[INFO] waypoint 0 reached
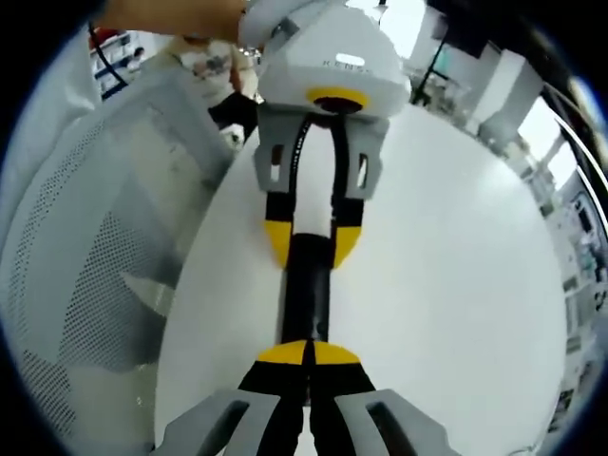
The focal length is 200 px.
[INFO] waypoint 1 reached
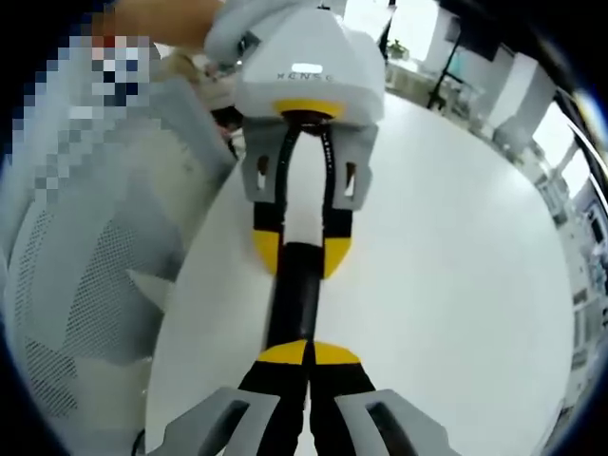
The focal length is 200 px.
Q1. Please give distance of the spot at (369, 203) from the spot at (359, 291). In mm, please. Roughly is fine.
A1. 110 mm

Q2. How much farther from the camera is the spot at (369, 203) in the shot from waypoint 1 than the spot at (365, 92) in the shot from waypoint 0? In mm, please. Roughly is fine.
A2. 173 mm

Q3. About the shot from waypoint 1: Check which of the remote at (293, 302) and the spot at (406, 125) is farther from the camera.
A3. the spot at (406, 125)

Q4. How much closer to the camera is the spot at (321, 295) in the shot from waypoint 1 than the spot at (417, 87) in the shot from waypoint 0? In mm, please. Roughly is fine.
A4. 1060 mm

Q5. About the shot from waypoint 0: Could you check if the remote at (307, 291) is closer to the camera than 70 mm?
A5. no

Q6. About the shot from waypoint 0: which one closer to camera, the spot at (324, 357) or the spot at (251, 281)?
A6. the spot at (324, 357)

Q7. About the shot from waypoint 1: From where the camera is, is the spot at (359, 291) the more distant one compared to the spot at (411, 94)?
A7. no

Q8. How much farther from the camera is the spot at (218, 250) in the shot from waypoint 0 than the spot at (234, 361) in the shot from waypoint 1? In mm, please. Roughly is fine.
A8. 37 mm

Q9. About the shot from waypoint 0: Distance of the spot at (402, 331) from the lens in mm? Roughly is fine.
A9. 168 mm

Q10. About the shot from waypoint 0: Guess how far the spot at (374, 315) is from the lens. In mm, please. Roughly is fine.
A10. 173 mm

